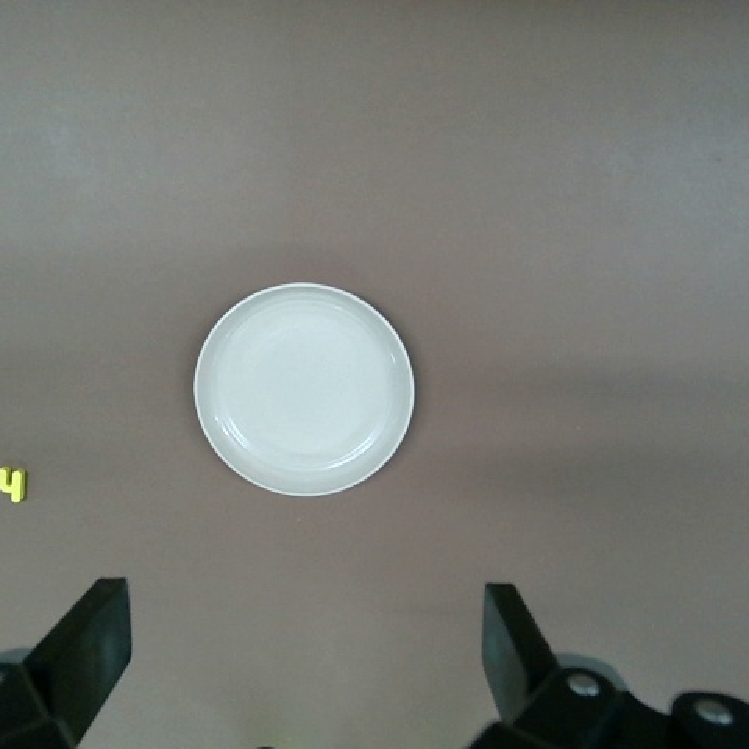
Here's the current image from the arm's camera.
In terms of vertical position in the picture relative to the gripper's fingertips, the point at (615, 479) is further up.
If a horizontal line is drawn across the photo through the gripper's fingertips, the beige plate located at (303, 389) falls above it.
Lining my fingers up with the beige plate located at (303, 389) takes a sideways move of 31 mm left.
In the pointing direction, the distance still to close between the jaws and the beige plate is 407 mm.
